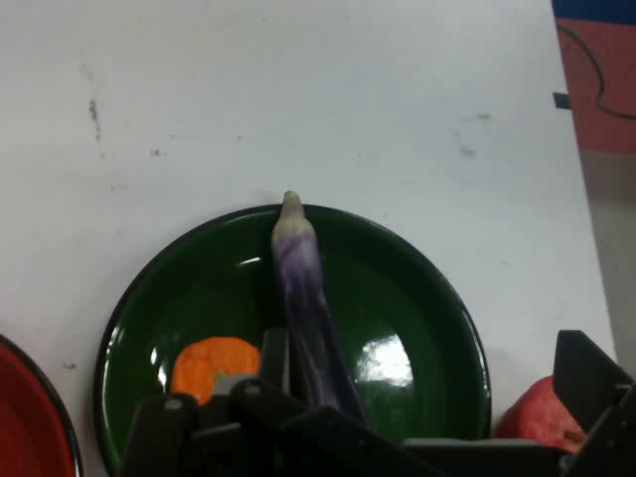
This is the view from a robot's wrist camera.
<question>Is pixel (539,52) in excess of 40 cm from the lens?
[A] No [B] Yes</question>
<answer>B</answer>
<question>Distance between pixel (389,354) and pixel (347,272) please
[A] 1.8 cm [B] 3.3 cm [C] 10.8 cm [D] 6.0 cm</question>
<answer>D</answer>
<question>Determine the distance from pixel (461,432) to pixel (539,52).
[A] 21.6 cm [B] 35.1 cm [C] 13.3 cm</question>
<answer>B</answer>
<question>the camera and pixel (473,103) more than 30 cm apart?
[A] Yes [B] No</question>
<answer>A</answer>
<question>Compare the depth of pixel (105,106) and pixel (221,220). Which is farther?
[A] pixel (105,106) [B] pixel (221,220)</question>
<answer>A</answer>
